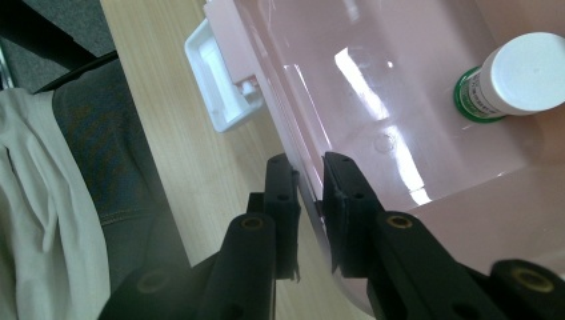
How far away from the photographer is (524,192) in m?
0.175

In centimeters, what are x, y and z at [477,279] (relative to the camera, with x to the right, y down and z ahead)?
(4.2, 2.6, 6.2)

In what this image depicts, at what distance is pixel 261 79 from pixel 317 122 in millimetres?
131

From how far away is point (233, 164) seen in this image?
0.765 ft

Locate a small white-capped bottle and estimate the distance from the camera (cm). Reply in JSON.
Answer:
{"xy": [513, 76], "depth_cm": 14.8}

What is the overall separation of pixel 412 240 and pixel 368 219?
0.015 metres

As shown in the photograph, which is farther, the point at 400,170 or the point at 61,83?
the point at 61,83

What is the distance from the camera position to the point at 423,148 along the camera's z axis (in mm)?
206

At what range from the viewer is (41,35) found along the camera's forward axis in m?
0.402

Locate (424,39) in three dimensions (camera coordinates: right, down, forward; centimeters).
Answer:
(10.2, -8.6, 20.6)

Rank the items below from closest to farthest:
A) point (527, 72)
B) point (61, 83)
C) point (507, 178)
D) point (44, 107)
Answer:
point (527, 72)
point (507, 178)
point (44, 107)
point (61, 83)

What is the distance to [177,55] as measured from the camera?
24.5 cm

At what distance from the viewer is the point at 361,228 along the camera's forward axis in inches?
3.05

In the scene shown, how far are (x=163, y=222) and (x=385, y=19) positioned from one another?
31.6 centimetres

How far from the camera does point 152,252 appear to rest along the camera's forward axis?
338mm

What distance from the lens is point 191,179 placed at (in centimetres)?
23.9

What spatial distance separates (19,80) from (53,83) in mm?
891

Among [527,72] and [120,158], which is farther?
[120,158]
